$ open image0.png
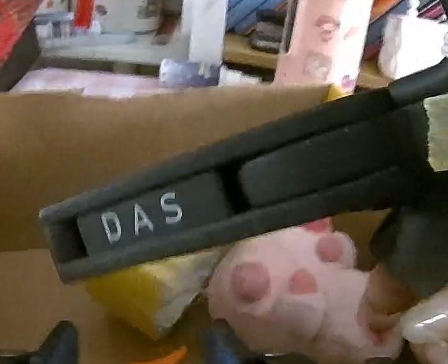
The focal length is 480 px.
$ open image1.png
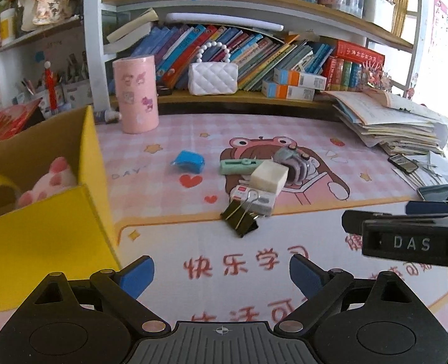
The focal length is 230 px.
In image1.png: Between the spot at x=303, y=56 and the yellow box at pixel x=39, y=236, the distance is 71.8 cm.
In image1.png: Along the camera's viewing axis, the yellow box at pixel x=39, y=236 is 13.3 cm out.
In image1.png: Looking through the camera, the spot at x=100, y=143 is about 43.7 cm away.
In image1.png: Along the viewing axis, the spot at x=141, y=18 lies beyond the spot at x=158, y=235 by 20.9 cm.
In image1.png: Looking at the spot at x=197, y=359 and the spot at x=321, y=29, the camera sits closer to the spot at x=197, y=359.
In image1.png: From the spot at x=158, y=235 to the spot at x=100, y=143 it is 29.3 cm.
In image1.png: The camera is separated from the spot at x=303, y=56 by 58.9 cm.
